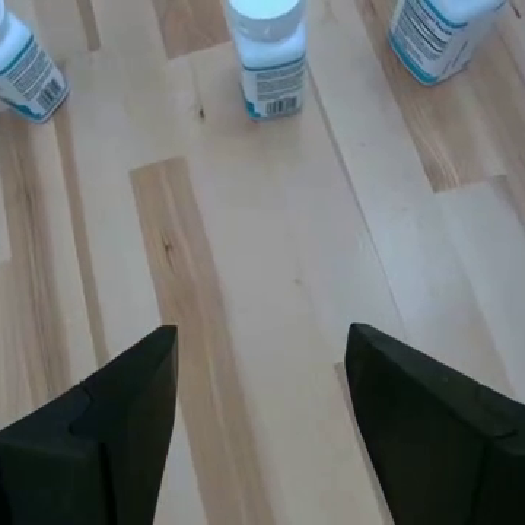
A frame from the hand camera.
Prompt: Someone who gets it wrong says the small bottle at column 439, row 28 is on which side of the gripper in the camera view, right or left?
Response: Left

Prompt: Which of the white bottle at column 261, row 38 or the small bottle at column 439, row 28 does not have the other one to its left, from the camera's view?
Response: The white bottle

